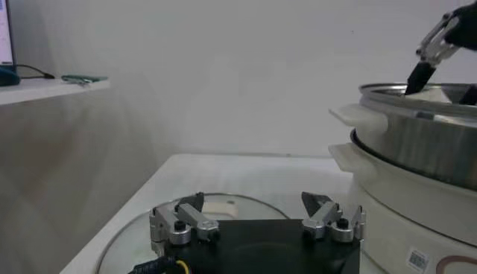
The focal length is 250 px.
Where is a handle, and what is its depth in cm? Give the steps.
Position in the image: (355, 115)
Opposite edges: (334, 108), (387, 128)
Span in the image = sqrt((387 - 334)^2 + (128 - 108)^2) = 57 px
Physical span: about 7.1 cm
Depth = focal length * physical span / span in the image = 250 * 7.1 / 57 = 31.1 cm
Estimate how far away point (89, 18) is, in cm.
62.5
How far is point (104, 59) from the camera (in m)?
0.654
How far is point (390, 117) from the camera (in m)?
0.262
